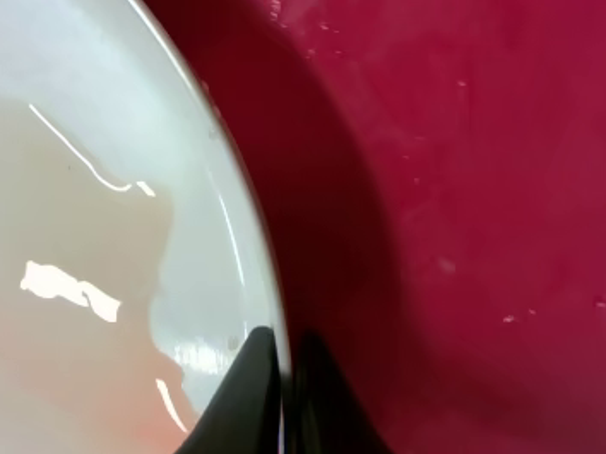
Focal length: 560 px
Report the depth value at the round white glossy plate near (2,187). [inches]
4.4 inches

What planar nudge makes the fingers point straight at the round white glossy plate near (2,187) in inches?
Left by 2.2 inches, up by 0.7 inches

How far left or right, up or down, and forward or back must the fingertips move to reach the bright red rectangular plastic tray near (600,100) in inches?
Right by 1.8 inches, up by 1.7 inches, forward by 0.1 inches

